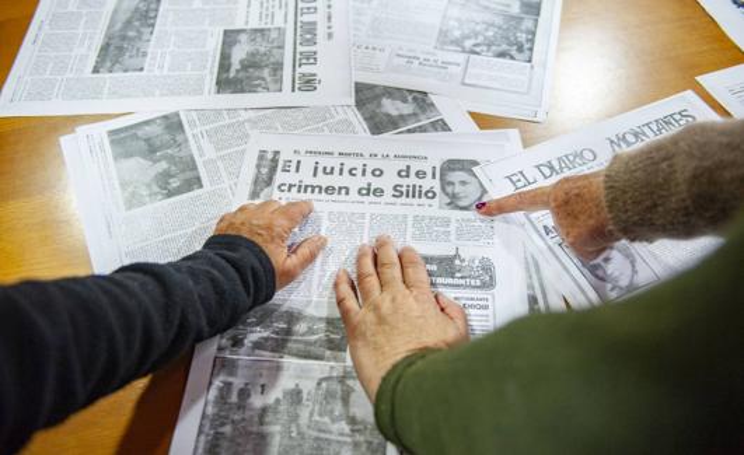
Give me the depth of the ribbed cuff seen at [390, 396]. Roughly is fine. Tell me briefly.
Answer:
Somewhere near 69 cm.
